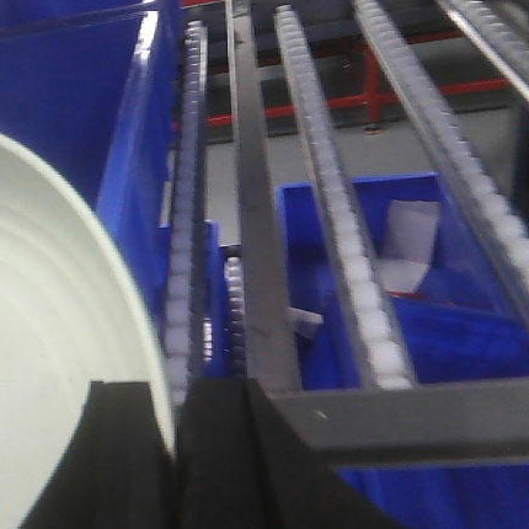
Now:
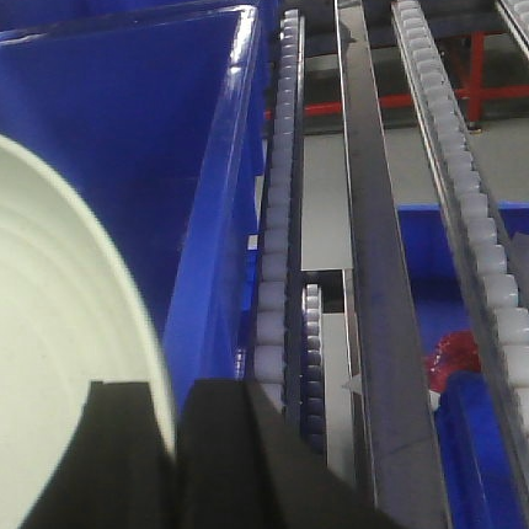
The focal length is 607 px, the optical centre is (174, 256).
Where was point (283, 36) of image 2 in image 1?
[188, 42]
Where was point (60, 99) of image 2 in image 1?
[9, 87]
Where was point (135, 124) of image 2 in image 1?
[71, 106]
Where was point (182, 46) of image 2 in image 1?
[104, 42]
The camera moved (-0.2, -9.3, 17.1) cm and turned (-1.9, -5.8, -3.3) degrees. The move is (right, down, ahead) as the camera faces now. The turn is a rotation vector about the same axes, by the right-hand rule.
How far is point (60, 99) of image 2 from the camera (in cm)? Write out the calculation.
Match in image 1: (9, 87)
Lens distortion: small
With the camera's turn undone = (9, 87) rotated by (1.9, 5.8, 3.3) degrees = (82, 62)
Shift in y = 62 - 99 = -37 px
Pixels from centre = 62 - 256 = -194 px
Depth = (focal length × move down - pixels from centre × move ahead) / shift = (607 × (-9.3) - (-194) × 17.1) / (-37) = (-5645.1 - (-3317.4)) / (-37) = -2327.7 / (-37) = 62.9 cm
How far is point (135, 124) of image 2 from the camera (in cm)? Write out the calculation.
Match in image 1: (71, 106)
Lens distortion: small
With the camera's turn undone = (71, 106) rotated by (1.9, 5.8, 3.3) degrees = (142, 82)
Shift in y = 82 - 124 = -42 px
Pixels from centre = 82 - 256 = -174 px
Depth = (focal length × move down - pixels from centre × move ahead) / shift = (607 × (-9.3) - (-174) × 17.1) / (-42) = (-5645.1 - (-2975.4)) / (-42) = -2669.7 / (-42) = 63.6 cm
